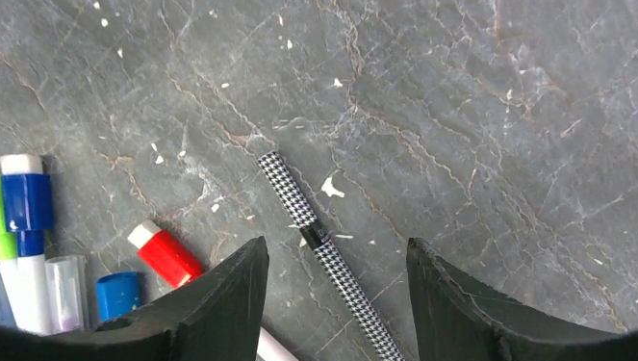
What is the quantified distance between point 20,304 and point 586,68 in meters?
0.27

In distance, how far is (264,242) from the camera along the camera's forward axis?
14.5cm

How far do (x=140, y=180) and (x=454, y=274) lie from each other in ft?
0.46

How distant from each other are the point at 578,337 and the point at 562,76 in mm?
162

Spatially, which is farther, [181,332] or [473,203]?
[473,203]

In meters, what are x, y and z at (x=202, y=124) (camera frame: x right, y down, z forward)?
(-0.050, -0.024, 0.184)

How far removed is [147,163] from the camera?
18.5 cm

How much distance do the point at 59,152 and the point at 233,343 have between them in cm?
13.3

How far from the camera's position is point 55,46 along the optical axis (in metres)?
0.18

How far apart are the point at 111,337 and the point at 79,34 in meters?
0.16

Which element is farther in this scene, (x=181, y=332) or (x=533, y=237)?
(x=533, y=237)

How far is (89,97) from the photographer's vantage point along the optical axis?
0.599 ft

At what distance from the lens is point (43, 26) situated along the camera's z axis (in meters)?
0.18

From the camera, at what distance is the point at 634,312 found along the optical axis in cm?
19.3

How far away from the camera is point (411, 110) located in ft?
0.61

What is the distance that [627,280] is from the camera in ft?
0.63

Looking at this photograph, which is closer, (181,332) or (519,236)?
(181,332)

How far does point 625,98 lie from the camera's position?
0.19 m

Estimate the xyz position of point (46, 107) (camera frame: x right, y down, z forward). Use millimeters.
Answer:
(-115, -31, 183)

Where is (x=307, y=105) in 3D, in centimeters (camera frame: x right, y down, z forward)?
(-0.5, -3.3, 18.5)
